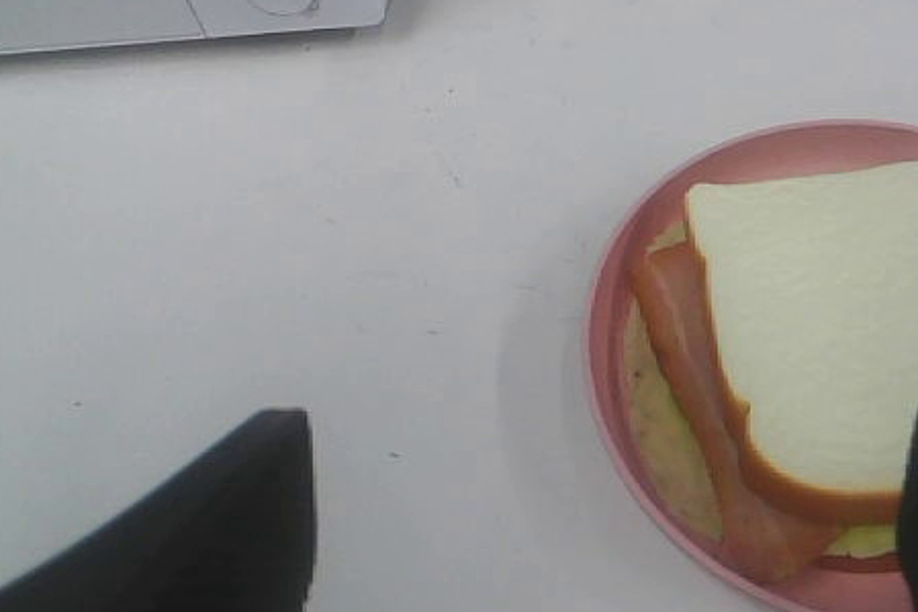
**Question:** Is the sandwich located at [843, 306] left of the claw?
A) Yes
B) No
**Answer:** B

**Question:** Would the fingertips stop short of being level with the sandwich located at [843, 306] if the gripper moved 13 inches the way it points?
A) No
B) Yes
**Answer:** A

